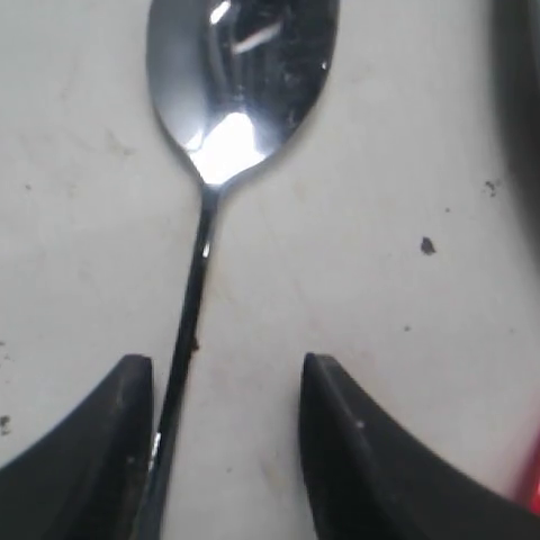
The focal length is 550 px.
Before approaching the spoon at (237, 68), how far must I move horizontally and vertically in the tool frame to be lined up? 0.1 inches to the right, 2.6 inches up
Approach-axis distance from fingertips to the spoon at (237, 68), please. 0.8 inches
